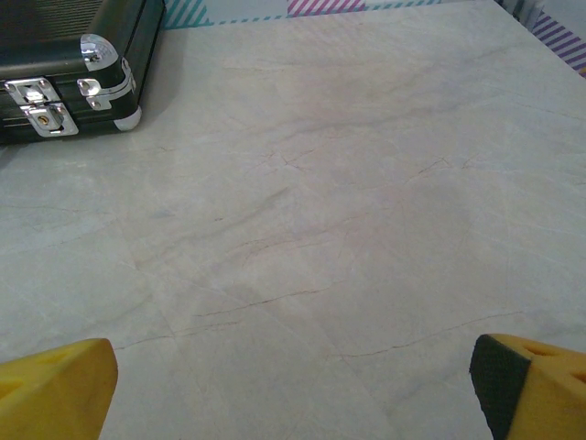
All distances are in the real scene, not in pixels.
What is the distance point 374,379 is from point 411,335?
2.6 centimetres

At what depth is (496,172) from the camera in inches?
8.57

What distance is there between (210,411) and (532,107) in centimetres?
28.4

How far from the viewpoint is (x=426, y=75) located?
0.948 ft

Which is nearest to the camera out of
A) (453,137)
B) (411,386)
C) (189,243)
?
(411,386)

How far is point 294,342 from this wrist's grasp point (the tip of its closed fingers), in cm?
6.9

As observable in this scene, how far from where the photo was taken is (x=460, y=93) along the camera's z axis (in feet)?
0.889

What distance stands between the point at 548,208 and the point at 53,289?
10.55 inches

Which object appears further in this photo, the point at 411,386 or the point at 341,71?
the point at 341,71

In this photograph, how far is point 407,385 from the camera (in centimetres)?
14.5

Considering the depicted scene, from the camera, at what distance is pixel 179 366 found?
155mm

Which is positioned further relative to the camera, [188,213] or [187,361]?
[188,213]

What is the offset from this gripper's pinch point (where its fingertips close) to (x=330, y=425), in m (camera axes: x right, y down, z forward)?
(0.014, 0.044, 0.045)

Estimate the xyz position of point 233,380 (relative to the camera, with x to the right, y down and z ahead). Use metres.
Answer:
(-0.023, 0.067, 0.150)

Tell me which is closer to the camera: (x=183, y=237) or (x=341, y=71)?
(x=183, y=237)

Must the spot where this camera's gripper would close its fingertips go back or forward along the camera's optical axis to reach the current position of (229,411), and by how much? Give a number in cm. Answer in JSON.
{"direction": "forward", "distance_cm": 5.0}

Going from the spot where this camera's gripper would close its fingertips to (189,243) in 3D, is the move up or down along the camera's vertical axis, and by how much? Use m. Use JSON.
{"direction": "up", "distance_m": 0.023}

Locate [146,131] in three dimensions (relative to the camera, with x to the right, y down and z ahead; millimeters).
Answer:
(-103, -65, 262)

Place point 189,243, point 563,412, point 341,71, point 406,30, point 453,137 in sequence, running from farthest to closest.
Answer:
point 406,30 > point 341,71 > point 453,137 > point 189,243 > point 563,412

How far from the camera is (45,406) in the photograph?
6.9 centimetres

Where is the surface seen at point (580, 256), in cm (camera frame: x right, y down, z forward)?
(14.7, 1.8, 17.9)

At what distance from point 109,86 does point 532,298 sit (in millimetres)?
264

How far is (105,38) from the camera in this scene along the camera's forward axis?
0.218 m

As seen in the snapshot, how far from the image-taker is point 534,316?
161 millimetres

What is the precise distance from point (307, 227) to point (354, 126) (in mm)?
96

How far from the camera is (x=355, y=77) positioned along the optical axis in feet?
0.960

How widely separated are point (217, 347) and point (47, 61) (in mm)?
193
